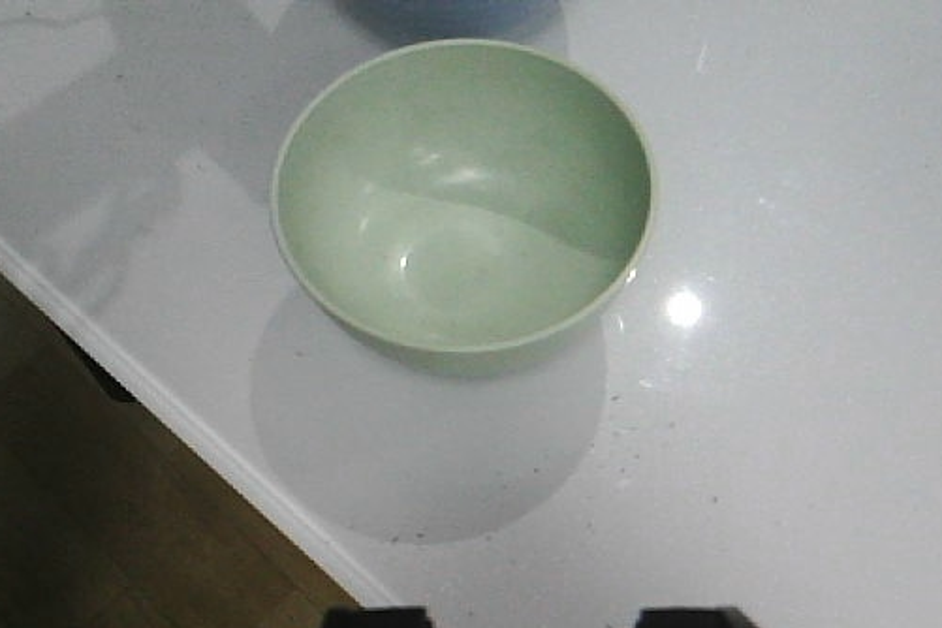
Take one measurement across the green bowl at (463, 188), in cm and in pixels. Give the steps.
Actual size ≈ 12.8 cm
Edges: (274, 225), (648, 171)
Size in pixels = √((648 − 274)² + (225 − 171)²) = 378 px
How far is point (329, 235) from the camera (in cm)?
34.0
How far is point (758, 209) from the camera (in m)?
0.39
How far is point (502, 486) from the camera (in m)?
0.34
